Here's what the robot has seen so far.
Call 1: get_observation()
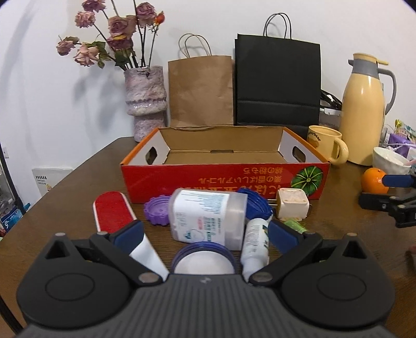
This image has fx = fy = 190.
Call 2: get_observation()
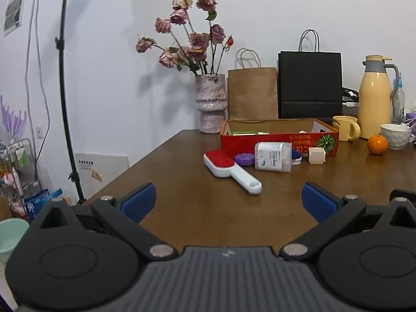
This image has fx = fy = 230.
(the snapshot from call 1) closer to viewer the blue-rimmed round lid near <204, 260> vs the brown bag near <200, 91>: the blue-rimmed round lid
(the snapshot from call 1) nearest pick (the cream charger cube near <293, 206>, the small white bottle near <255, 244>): the small white bottle
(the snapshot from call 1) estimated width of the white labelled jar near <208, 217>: 5.8 cm
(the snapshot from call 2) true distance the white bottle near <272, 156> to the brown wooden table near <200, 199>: 19.4 cm
